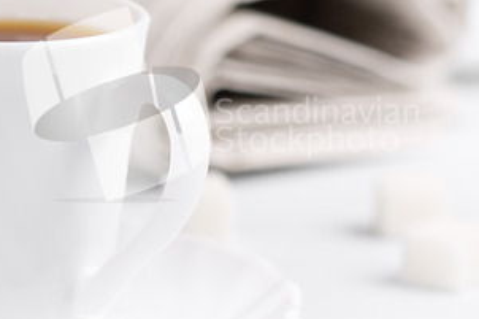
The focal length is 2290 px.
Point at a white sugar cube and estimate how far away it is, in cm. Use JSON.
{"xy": [408, 202], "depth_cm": 56.4}
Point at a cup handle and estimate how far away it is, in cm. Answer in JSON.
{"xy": [176, 184], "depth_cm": 44.5}
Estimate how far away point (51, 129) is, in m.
0.448
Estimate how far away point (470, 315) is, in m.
0.515
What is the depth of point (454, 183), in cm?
61.0
